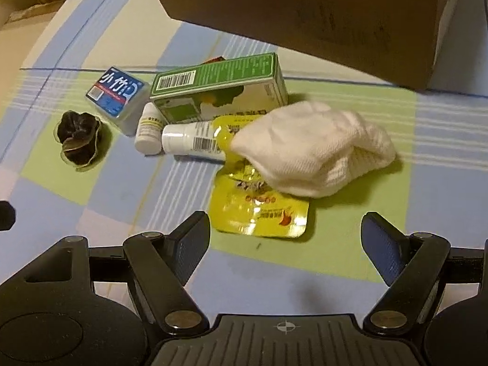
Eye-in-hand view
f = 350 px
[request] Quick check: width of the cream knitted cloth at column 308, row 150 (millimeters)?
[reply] 80 millimeters
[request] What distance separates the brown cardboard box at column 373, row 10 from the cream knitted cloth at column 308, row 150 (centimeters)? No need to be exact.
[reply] 12 centimeters
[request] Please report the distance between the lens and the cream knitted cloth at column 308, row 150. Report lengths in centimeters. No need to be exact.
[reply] 22 centimeters
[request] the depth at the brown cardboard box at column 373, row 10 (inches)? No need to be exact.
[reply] 10 inches
